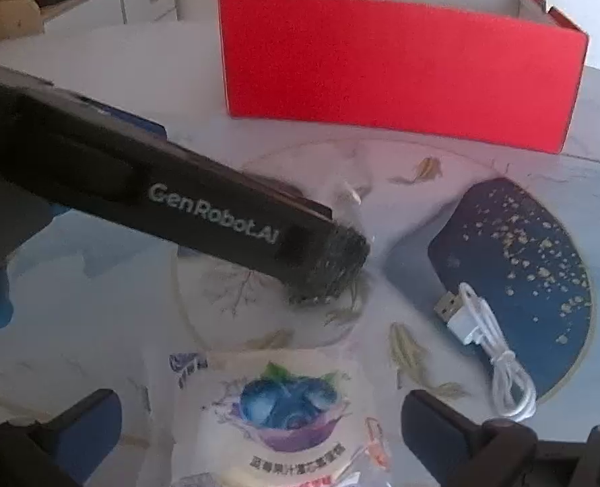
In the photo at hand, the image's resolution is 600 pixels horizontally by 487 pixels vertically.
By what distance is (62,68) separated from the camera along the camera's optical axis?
21.27 inches

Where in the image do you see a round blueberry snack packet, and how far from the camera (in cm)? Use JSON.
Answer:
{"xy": [281, 438], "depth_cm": 15.0}

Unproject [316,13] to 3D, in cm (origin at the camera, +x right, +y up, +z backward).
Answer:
(1.4, 16.5, -33.3)

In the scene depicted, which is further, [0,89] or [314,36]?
[314,36]

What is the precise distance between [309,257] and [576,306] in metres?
0.193

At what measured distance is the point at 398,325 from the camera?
238 millimetres

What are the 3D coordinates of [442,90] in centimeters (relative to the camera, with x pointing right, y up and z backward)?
(10.8, 11.6, -35.7)

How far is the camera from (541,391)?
0.676ft

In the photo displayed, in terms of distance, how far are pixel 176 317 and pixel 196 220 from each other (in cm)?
13.4

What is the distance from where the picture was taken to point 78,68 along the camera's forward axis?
1.753ft

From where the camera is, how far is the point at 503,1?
18.60 inches

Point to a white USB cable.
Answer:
(483, 338)

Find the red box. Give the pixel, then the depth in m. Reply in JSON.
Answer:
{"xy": [396, 75], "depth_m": 0.356}

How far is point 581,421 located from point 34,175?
23.1 cm

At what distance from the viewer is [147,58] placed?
21.18 inches

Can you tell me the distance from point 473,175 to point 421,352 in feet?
0.552

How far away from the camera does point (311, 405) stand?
158mm

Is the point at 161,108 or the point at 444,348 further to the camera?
the point at 161,108

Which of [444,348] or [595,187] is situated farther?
[595,187]

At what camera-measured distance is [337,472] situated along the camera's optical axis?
14.8 cm
